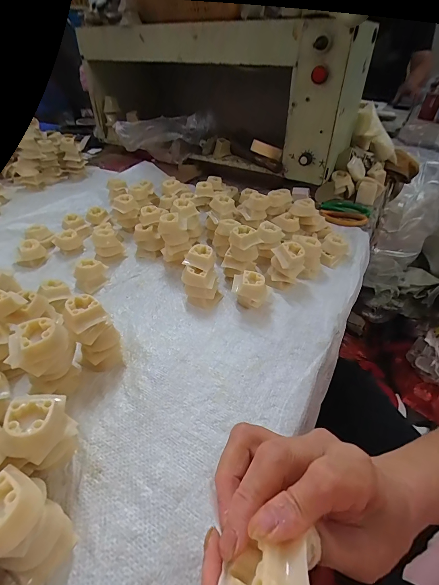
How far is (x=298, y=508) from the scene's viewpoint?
0.138 metres

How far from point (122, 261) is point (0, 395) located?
29.9cm

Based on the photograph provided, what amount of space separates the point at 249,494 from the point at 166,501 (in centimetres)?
13.9

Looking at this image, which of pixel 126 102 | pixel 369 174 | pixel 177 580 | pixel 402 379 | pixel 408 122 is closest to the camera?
pixel 177 580

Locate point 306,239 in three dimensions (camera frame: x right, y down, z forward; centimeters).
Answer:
(13.4, -8.1, 47.9)

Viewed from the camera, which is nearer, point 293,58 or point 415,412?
point 293,58

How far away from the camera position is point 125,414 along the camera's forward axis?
0.311 m

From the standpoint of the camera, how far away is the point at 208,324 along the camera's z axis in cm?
40.7

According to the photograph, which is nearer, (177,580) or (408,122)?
(177,580)

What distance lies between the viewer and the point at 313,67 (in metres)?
0.557

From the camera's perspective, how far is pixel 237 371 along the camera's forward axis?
35.2cm

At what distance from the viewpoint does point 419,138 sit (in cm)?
127.6

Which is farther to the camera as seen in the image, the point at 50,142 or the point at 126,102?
the point at 126,102

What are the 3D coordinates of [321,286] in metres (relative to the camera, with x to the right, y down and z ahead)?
(0.154, -0.009, 0.469)

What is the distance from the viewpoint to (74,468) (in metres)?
0.271

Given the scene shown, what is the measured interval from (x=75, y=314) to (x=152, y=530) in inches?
7.82

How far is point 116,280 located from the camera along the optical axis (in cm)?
48.1

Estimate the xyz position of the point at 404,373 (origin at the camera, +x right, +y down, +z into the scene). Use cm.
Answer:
(68.6, 29.9, 115.1)

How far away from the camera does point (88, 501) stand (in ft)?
0.829

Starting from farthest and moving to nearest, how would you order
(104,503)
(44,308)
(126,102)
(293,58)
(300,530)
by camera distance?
(126,102), (293,58), (44,308), (104,503), (300,530)

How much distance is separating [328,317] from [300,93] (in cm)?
45.5

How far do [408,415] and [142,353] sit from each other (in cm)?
112.1

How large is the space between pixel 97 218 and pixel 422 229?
42.75 inches
